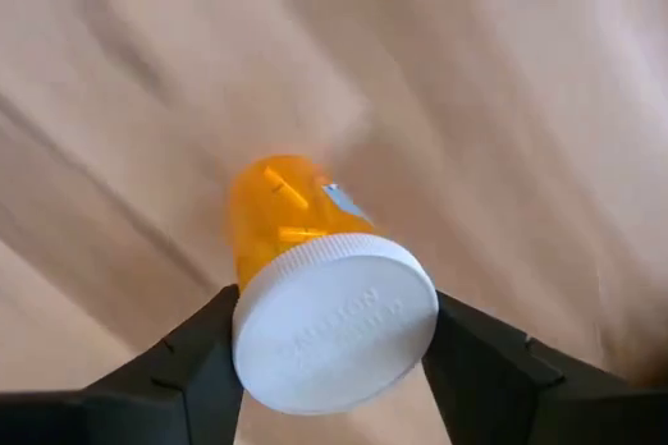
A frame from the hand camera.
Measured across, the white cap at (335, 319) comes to 0.04 meters.
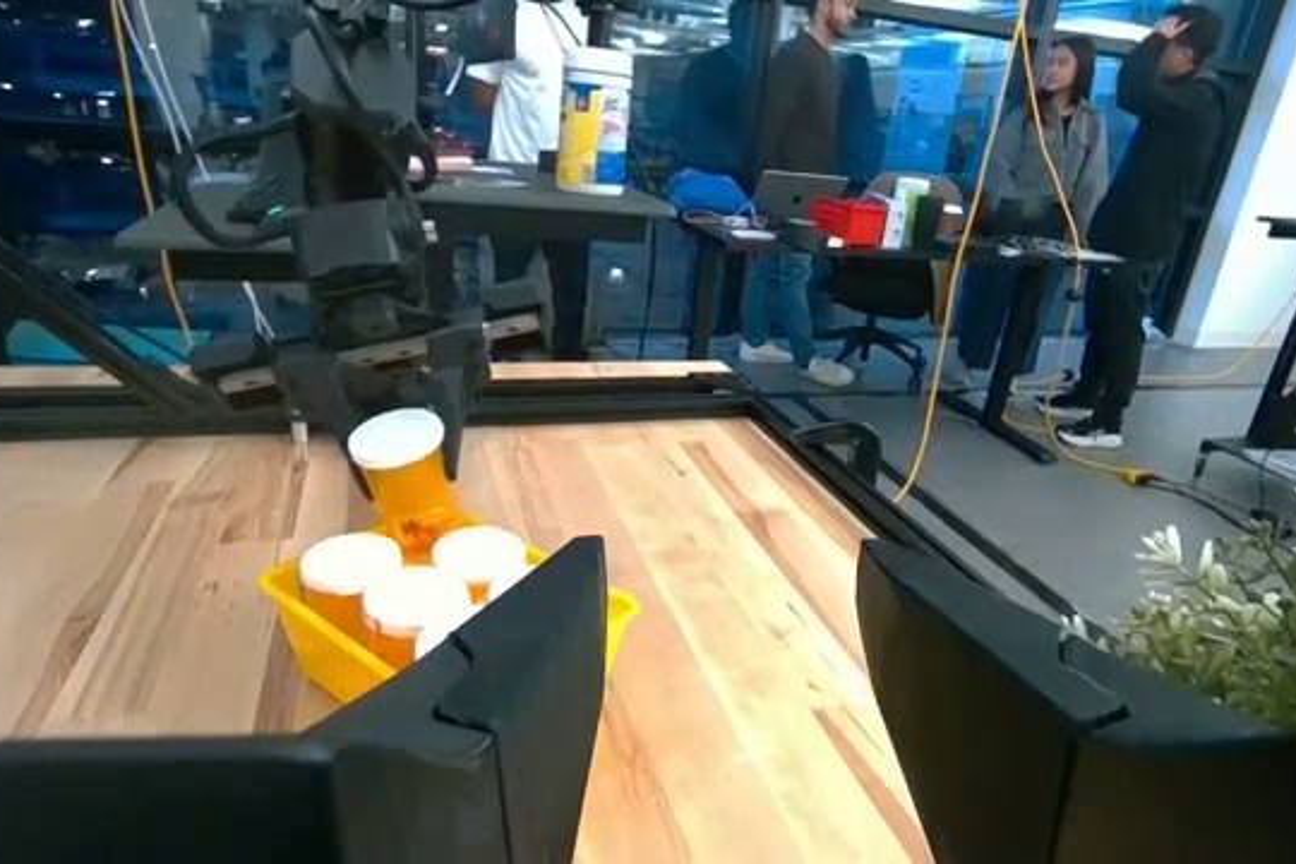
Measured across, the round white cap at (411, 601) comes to 0.04 meters.
